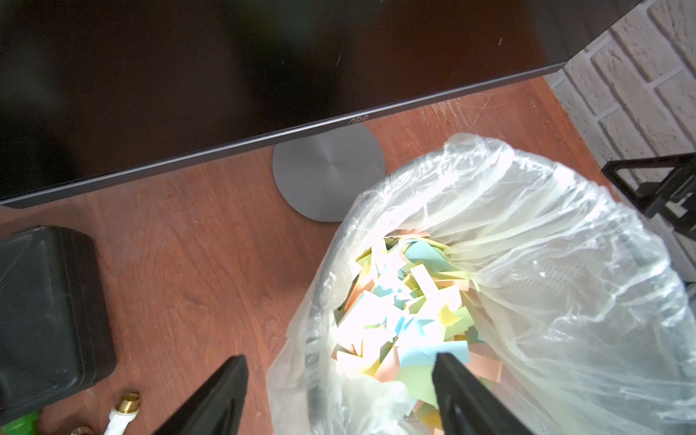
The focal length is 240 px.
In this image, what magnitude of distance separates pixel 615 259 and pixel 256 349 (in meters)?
0.386

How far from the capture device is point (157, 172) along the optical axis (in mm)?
211

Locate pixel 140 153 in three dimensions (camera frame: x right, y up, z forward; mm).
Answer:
(-159, 49, 191)

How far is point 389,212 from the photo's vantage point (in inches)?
6.96

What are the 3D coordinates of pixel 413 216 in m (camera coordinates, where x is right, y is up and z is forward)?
(0.058, 0.003, 0.203)

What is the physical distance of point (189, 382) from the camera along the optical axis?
0.322 meters

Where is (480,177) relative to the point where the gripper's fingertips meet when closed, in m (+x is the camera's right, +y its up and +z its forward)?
(0.096, 0.079, 0.075)

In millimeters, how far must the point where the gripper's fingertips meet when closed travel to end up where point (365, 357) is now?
153

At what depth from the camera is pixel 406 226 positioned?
0.725 feet

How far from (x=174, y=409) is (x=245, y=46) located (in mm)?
397

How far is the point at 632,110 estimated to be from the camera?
541 millimetres

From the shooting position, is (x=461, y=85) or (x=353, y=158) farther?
(x=353, y=158)

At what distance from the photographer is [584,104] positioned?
60.7 centimetres

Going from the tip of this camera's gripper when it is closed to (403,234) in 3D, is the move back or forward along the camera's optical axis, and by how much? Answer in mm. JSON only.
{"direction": "forward", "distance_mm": 143}

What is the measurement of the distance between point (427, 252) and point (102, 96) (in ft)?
0.887

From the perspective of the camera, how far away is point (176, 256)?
1.159 feet

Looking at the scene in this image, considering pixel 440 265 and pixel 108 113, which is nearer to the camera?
pixel 108 113

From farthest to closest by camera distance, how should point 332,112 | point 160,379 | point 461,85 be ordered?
1. point 160,379
2. point 461,85
3. point 332,112

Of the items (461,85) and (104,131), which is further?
(461,85)

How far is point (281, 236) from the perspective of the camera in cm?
38.2

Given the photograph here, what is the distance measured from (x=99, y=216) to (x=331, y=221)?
0.333 m

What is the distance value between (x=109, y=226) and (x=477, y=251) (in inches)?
18.83

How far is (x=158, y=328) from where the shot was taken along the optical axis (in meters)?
0.330

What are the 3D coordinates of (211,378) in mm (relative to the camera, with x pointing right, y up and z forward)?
(-43, -49, 80)

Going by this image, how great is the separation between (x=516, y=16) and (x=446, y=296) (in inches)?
9.08

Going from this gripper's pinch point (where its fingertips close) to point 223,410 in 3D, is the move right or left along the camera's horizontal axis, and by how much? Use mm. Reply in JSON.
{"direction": "left", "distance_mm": 39}

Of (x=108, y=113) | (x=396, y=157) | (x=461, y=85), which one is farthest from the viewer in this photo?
(x=396, y=157)
